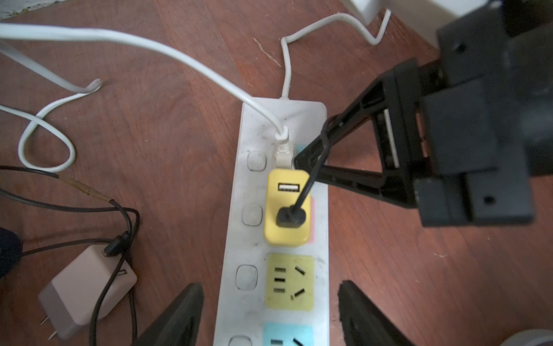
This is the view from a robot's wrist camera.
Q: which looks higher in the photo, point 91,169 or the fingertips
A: point 91,169
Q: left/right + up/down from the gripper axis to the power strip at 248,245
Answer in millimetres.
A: left 19 millimetres, then down 21 millimetres
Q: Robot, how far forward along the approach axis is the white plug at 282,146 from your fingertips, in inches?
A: 3.0 inches
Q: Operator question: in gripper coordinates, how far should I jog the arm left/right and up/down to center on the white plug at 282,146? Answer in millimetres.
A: right 7 millimetres, then up 39 millimetres
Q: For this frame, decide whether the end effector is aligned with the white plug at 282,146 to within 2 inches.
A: yes
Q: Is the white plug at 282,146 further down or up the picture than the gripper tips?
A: up
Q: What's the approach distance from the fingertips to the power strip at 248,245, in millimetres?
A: 43 millimetres
